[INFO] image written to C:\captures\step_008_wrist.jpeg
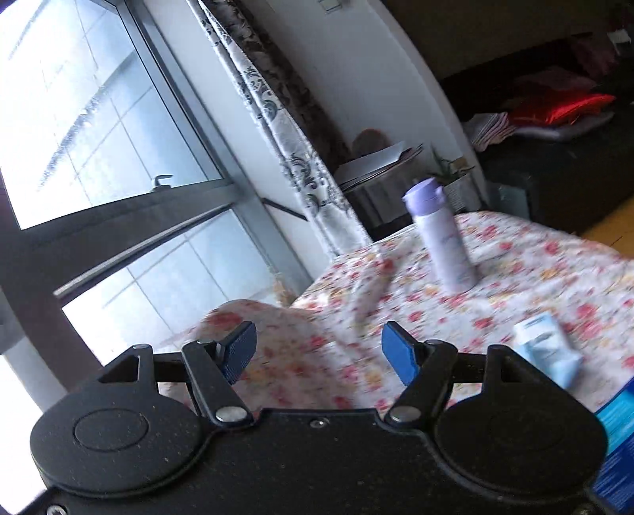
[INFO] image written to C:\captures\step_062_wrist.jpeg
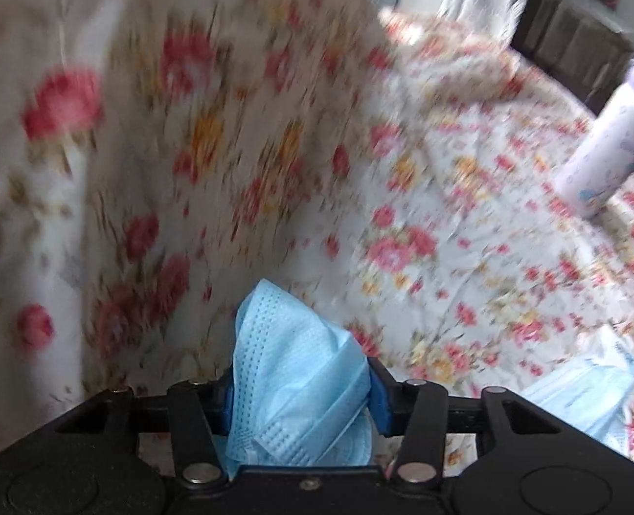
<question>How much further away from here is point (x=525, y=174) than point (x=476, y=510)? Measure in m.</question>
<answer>Estimated 0.269 m.</answer>
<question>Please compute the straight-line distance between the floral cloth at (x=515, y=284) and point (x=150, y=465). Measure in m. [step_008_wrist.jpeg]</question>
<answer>Somewhere around 0.446 m.</answer>
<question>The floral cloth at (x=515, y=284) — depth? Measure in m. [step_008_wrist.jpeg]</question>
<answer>Looks like 0.356 m.</answer>
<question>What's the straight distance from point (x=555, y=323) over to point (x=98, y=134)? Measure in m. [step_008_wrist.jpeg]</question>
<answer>I'd say 1.764 m.</answer>
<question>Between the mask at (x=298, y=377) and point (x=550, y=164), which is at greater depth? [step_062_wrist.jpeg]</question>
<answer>Point (x=550, y=164) is further away.</answer>
